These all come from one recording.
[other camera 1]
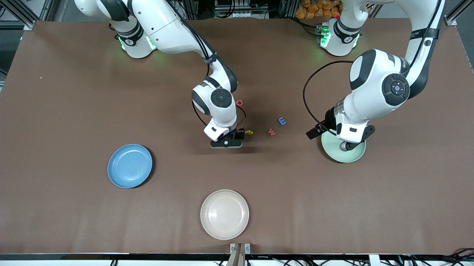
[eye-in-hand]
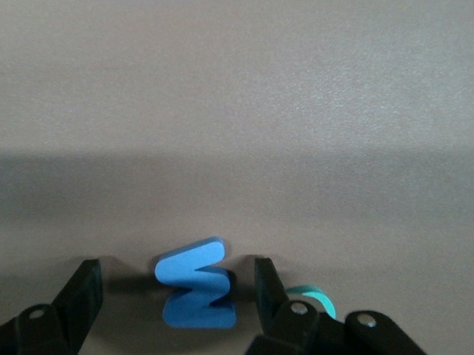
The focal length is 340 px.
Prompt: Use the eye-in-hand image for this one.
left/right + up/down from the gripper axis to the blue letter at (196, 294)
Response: 0.9 centimetres to the right, 0.4 centimetres down

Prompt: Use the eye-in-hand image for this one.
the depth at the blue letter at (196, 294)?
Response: 15.0 centimetres

